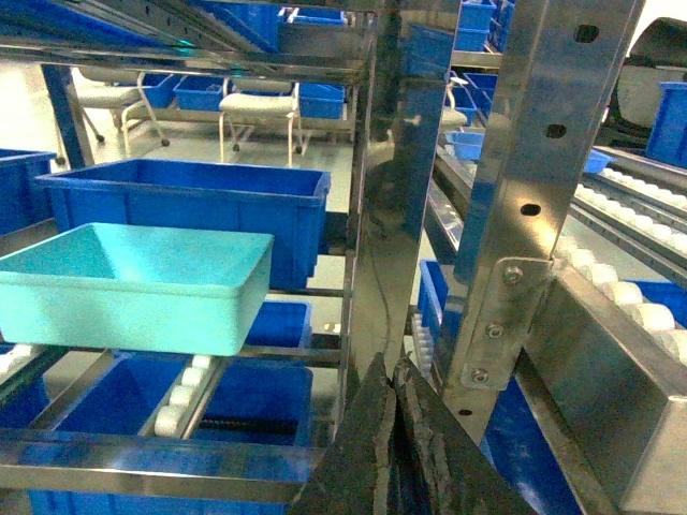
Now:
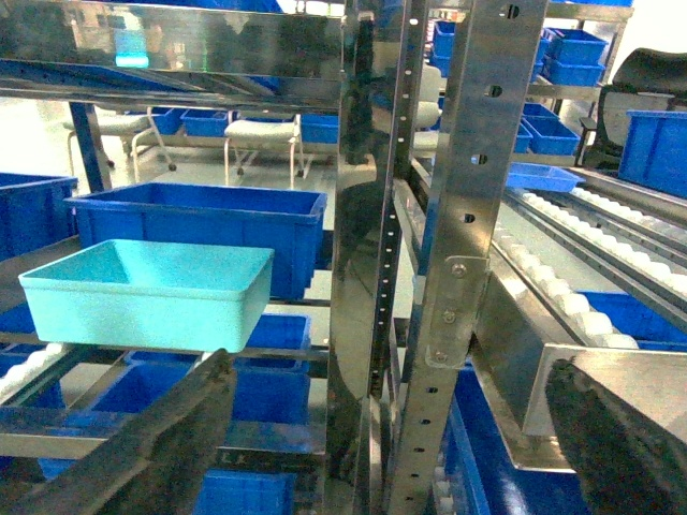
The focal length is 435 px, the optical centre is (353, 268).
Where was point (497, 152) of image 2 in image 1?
[579, 123]
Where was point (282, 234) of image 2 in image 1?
[282, 217]
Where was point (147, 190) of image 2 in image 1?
[131, 167]
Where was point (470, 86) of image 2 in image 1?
[553, 25]
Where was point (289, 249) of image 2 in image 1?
[290, 234]
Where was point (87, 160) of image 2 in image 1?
[66, 133]
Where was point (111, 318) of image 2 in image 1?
[86, 316]
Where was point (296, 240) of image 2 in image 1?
[298, 225]
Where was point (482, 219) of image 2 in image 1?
[550, 211]
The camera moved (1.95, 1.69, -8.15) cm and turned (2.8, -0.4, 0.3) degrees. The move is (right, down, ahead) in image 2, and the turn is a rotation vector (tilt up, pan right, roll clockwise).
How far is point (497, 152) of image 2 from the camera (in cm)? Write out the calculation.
Same point in image 1: (579, 123)
Lens distortion: small
With the camera's turn undone = (579, 123) rotated by (-2.8, 0.4, -0.3) degrees = (579, 145)
Shift in x = 579 − 497 = 82 px
Pixels from centre = 579 − 353 = 226 px
Depth = (focal length × move right − pixels from centre × move ahead) / shift = (435 × 1.95 − 226 × (-8.15)) / 82 = (848.25 − (-1841.9)) / 82 = 2690.15 / 82 = 32.8 cm
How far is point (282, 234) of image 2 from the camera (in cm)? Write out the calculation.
Same point in image 1: (282, 217)
Lens distortion: small
With the camera's turn undone = (282, 217) rotated by (-2.8, 0.4, -0.3) degrees = (285, 239)
Shift in y = 239 − 234 = 5 px, too small to triangulate
Depth by eye ≈ 83.2 cm
